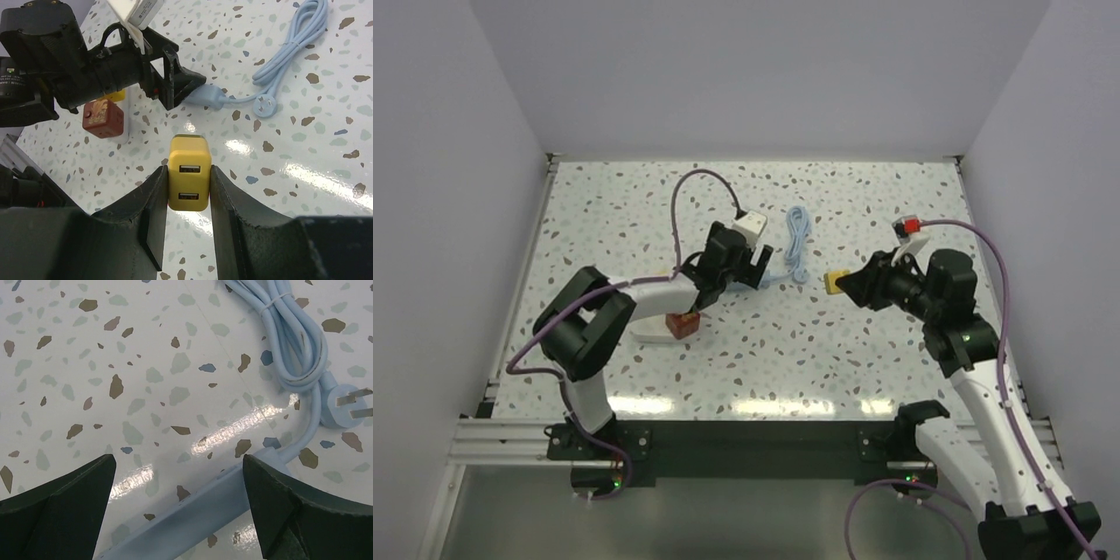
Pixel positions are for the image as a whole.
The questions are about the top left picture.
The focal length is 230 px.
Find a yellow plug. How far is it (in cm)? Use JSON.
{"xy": [187, 184], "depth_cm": 13.7}
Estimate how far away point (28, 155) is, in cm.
63.9
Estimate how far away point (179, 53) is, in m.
0.49
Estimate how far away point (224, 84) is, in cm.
42.0
